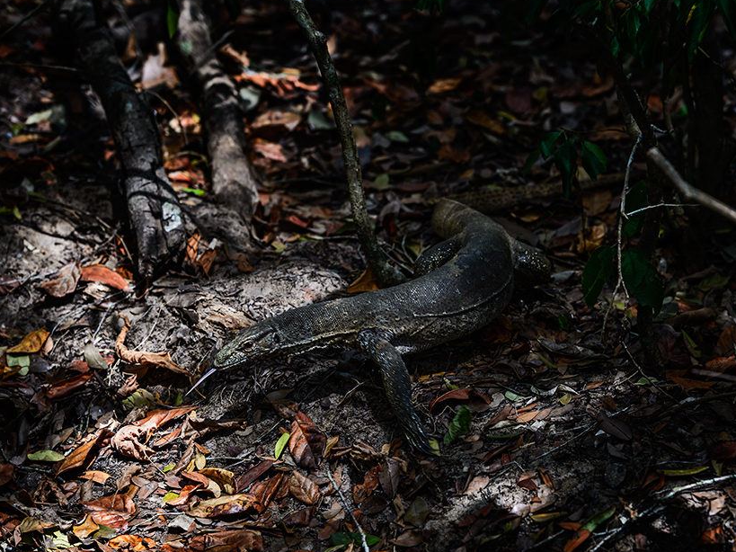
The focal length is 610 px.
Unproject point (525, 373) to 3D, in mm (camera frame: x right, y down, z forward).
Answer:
(975, 605, 3841)

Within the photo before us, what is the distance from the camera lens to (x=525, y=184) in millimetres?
5728

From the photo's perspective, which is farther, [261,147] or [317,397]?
[261,147]

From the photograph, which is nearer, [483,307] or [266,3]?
[483,307]

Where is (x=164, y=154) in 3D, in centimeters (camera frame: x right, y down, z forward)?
(-197, -118, 588)

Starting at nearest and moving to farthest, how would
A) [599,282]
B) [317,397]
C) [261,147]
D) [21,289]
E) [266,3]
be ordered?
[599,282], [317,397], [21,289], [261,147], [266,3]

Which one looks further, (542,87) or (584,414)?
(542,87)

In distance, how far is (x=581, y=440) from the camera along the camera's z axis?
326 cm

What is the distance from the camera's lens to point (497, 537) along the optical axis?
293cm

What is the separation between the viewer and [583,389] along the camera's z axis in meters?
3.61

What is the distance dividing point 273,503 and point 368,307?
1.29 metres

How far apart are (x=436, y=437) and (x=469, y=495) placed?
424 mm

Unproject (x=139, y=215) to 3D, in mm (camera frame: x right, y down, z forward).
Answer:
(-1760, -468, 4690)

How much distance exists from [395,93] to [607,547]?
18.1 ft

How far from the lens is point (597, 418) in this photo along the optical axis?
132 inches

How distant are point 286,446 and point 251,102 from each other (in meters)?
4.32

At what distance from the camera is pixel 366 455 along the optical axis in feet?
11.3

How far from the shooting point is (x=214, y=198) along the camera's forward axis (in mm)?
5410

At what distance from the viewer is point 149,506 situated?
3.43 metres

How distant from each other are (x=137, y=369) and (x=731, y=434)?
11.5 feet

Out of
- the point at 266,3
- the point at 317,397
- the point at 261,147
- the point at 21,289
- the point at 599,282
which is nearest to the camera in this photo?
the point at 599,282

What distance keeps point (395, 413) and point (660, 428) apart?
1388 mm

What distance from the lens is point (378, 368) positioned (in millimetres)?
3881
